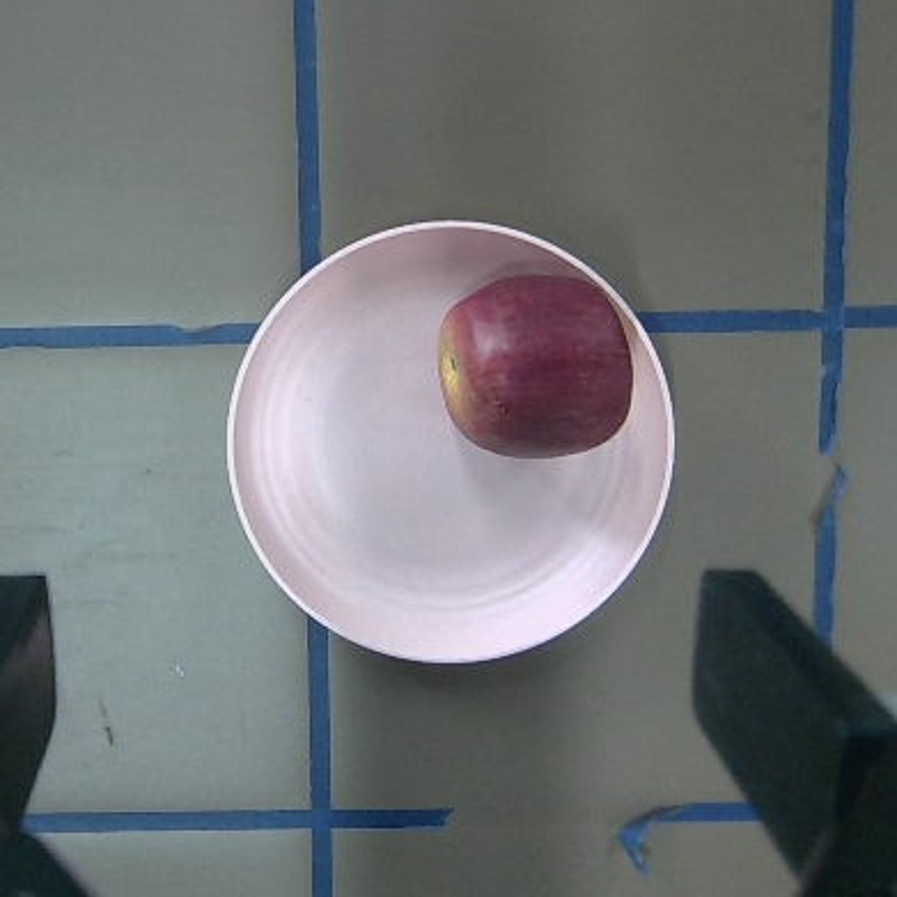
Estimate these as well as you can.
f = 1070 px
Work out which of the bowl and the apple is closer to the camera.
Going with the apple.
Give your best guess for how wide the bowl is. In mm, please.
About 197 mm, judging by the image.
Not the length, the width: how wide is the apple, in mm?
Probably around 78 mm.
